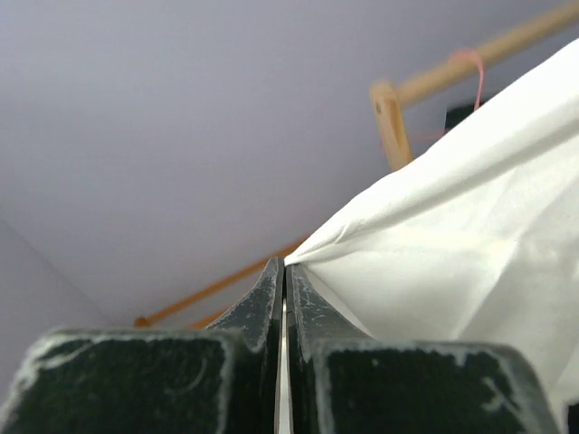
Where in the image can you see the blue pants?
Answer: No blue pants in view, so I can't say.
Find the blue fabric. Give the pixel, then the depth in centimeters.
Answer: I can't spot any blue fabric.
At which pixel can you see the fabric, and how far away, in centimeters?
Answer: (452,226), 19.9 cm
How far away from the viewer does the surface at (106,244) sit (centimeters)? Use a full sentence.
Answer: The distance from the camera to the surface at (106,244) is 65.5 cm.
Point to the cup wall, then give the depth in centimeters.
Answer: I can't tell, because I don't see any cup wall.
